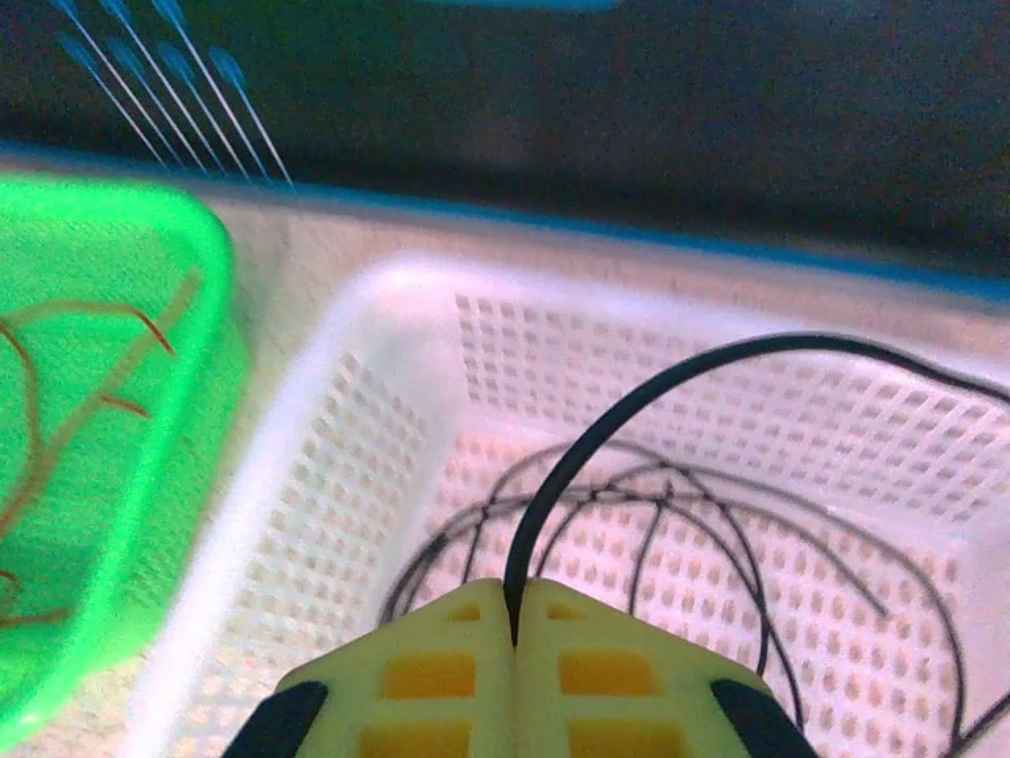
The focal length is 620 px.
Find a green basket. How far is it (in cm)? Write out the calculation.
Pixel: (117, 229)
Edge pixels: (123, 183), (123, 659)
Span in pixels = 659 - 183 = 476 px
Physical span ~ 23.4 cm
Distance = focal length * physical span / span in pixels = 620 * 23.4 / 476 = 30.5 cm
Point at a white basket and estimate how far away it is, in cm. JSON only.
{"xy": [439, 371], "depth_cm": 31.7}
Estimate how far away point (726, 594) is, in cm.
29.4
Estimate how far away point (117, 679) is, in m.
0.31
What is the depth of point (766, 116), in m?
0.31
